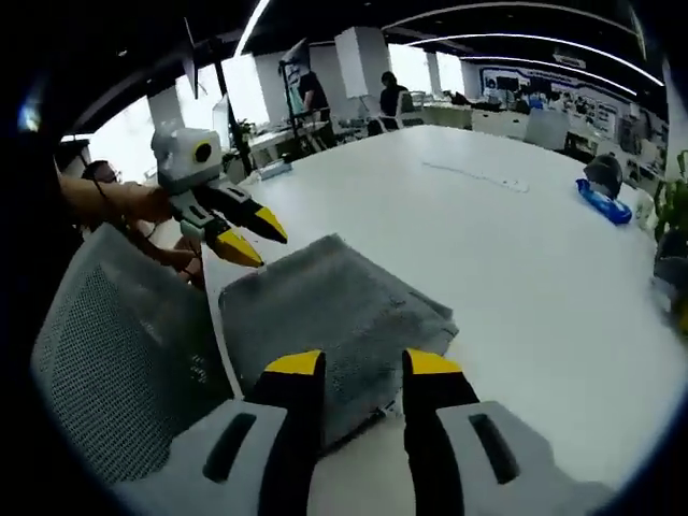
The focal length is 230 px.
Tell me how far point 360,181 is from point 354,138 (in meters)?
3.27

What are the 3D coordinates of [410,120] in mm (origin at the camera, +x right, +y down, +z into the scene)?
(675, -1638, 2492)

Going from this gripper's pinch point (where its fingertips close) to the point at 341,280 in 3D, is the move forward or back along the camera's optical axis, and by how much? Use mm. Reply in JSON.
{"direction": "forward", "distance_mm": 95}

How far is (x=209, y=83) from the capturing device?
108.12 inches

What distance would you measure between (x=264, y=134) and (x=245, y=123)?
0.38 m

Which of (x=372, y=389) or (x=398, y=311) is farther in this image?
(x=398, y=311)

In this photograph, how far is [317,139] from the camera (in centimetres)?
231.9

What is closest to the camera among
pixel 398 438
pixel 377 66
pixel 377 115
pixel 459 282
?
pixel 398 438

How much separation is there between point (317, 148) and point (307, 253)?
2348 millimetres

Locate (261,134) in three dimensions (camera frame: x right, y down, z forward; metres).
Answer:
(-1.391, -1.689, 2.812)

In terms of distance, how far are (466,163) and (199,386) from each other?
685 millimetres

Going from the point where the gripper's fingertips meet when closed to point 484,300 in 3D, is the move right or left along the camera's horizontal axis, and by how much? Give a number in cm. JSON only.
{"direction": "right", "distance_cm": 12.2}

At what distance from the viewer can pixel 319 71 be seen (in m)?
3.56

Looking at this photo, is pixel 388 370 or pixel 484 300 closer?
pixel 388 370

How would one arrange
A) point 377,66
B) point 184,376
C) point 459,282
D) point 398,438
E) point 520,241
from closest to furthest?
1. point 398,438
2. point 184,376
3. point 459,282
4. point 520,241
5. point 377,66

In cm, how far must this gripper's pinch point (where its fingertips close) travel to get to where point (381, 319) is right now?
5.2

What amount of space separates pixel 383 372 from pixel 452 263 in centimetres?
16.5

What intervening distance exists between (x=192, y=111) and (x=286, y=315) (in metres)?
4.83

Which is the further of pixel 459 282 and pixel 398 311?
pixel 459 282

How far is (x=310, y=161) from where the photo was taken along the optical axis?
0.75 meters

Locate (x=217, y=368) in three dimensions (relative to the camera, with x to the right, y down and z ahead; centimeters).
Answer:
(-15.2, 12.9, 18.9)

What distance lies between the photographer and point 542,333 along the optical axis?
0.516ft

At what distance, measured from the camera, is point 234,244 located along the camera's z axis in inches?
7.45

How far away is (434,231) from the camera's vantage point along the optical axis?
314 millimetres

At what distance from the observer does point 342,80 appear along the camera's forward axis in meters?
3.88

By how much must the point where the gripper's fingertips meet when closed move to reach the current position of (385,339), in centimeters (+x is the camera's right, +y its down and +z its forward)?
(1.1, 1.3, 3.6)

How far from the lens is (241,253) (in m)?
0.19
